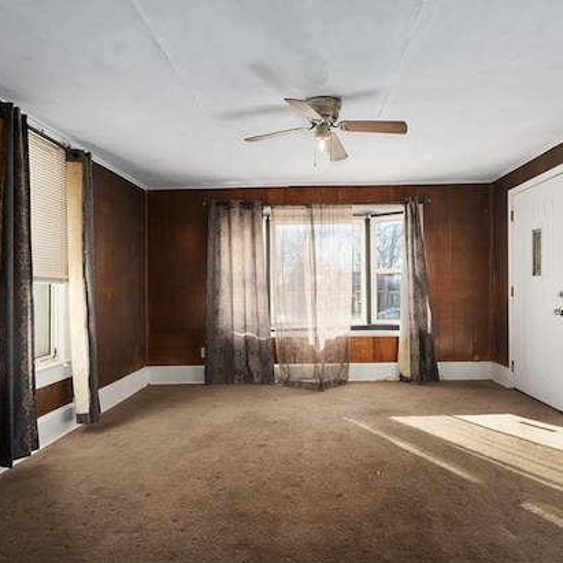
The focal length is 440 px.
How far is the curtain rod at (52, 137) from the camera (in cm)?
333.4
